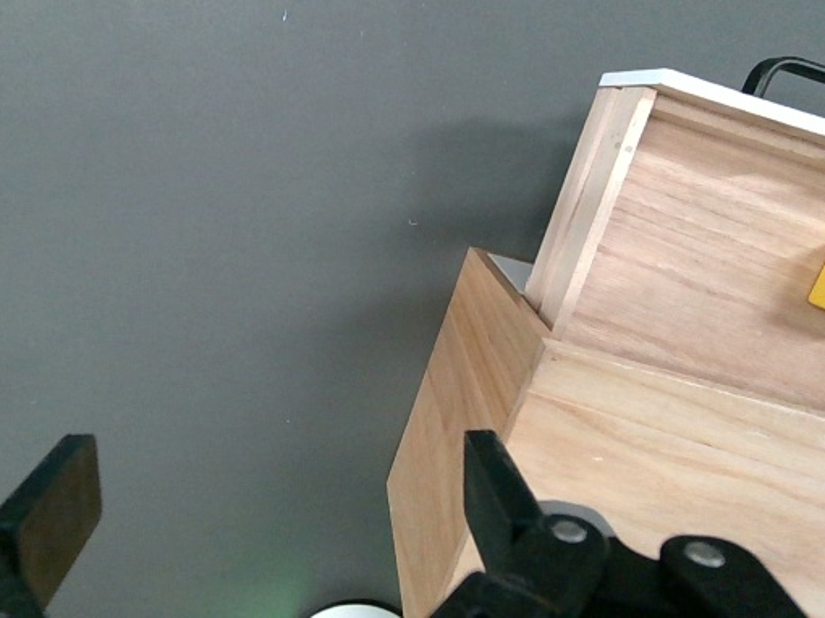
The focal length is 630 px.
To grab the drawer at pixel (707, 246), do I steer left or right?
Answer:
Right, I think.
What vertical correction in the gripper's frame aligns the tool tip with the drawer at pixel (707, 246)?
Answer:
It's 0.031m up in the gripper's frame.
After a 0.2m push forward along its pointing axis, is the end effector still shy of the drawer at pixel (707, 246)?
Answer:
yes
